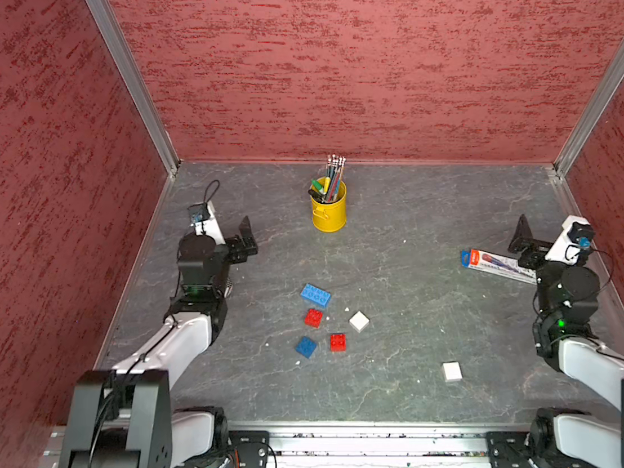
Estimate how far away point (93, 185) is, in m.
0.89
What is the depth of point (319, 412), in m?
0.80
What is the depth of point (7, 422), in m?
0.67
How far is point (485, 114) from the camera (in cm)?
112.5
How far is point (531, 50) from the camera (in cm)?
98.1
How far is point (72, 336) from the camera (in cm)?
82.8
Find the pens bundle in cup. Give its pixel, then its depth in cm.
(325, 190), 101.8 cm
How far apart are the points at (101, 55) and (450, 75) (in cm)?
82.6
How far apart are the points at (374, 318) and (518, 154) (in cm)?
69.6
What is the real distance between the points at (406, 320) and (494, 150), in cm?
60.2
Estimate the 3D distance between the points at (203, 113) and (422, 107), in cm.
60.2
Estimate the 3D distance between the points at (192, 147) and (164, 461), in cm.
94.3
